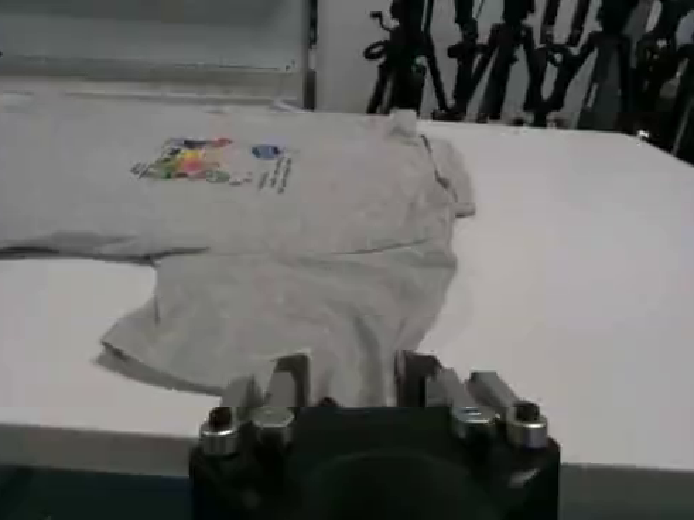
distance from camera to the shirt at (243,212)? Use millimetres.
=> Roughly 383 mm
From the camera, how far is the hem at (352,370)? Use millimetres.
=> Roughly 237 mm
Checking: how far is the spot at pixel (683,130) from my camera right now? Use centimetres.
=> Roughly 124.7 cm
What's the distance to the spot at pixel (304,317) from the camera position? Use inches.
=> Roughly 10.6 in
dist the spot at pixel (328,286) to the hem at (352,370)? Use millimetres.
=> Roughly 71 mm
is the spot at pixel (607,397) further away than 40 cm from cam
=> Nope
